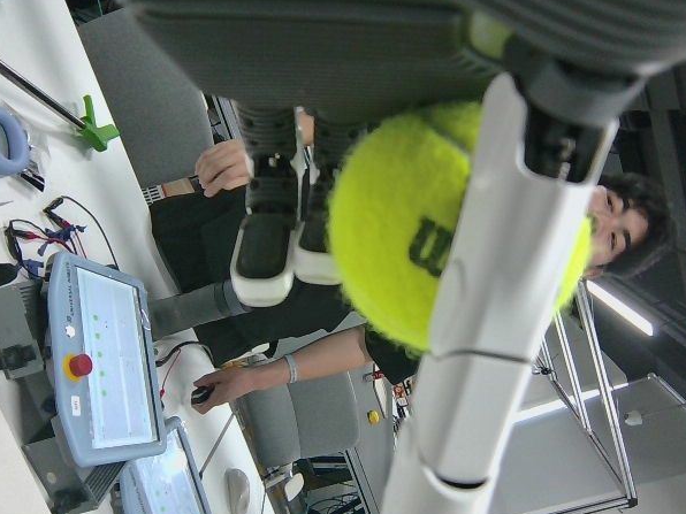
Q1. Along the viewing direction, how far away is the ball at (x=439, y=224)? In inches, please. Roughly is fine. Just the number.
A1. 4

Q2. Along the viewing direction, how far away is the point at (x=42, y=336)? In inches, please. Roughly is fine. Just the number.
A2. 28

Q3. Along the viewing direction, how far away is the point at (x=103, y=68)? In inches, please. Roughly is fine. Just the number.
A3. 49

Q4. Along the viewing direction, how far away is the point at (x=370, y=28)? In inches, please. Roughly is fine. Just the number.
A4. 3

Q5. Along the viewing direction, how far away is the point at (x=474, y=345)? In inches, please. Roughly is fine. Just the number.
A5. 4

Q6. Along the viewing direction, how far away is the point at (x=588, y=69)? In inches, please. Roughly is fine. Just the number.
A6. 3

